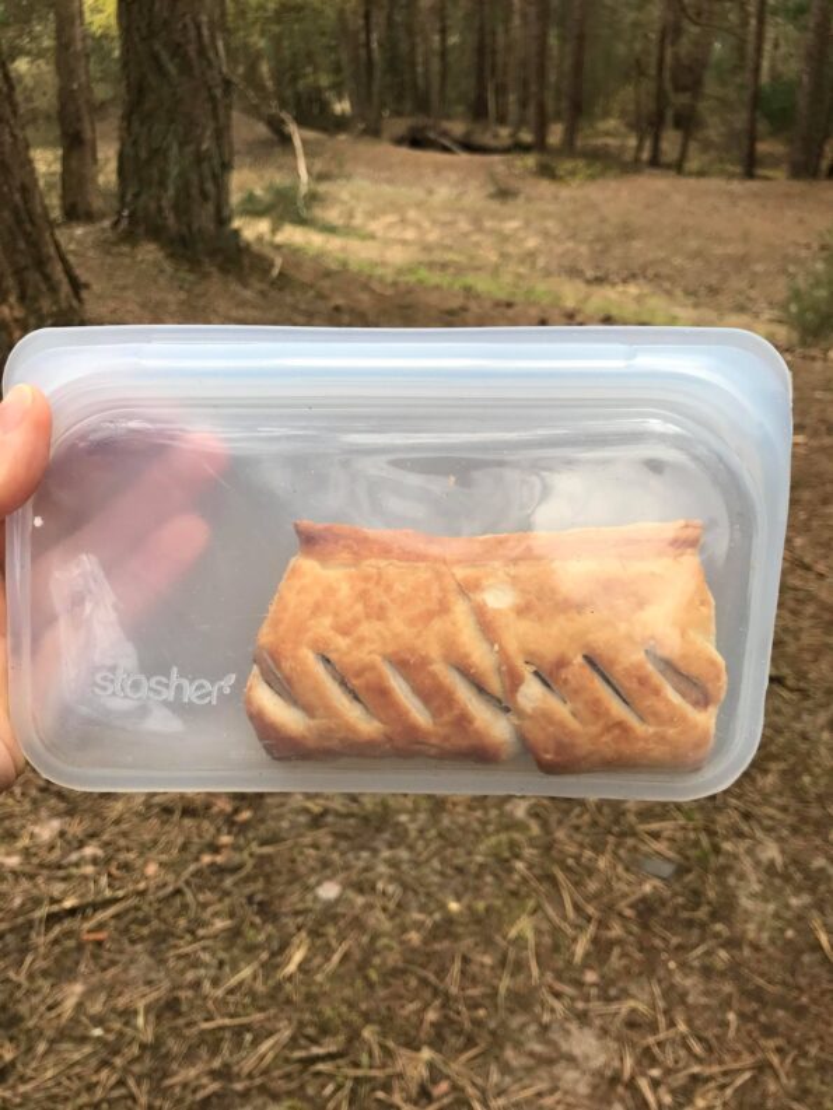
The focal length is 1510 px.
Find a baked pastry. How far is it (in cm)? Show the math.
Position in the image: (490, 647)
Opposite edges: (255, 655), (713, 647)
Size in the image = sqrt((713 - 255)^2 + (655 - 647)^2) = 458 px
Physical size ≈ 11.2 cm
Depth = focal length * physical size / size in the image = 1510 * 11.2 / 458 = 36.9 cm
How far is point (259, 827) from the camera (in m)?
0.536
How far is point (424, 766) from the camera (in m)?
0.381
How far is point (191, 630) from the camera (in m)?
0.395
